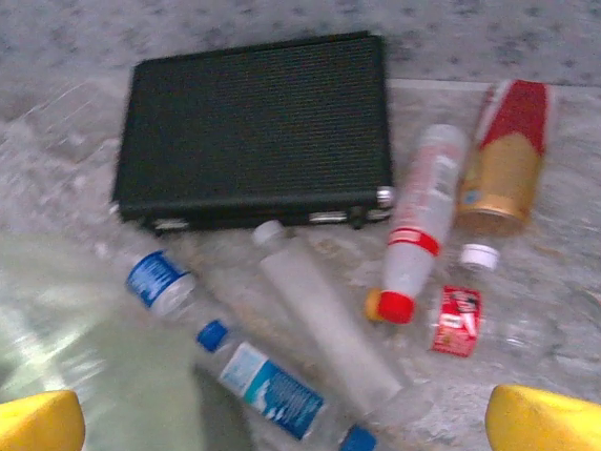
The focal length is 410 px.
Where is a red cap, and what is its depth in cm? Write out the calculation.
Pixel: (397, 307)
Edge pixels: (379, 303), (412, 312)
Span in the image = sqrt((412 - 379)**2 + (312 - 303)**2) = 34 px
True span ~ 2.7 cm
Depth = focal length * true span / span in the image = 410 * 2.7 / 34 = 32.6 cm
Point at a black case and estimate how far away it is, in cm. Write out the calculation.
Pixel: (243, 137)
Edge pixels: (123, 135), (387, 129)
Span in the image = sqrt((387 - 123)**2 + (135 - 129)**2) = 264 px
True span ~ 28.9 cm
Depth = focal length * true span / span in the image = 410 * 28.9 / 264 = 44.9 cm
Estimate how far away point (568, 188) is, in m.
0.411
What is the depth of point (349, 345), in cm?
38.0
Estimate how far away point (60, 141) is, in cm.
56.1
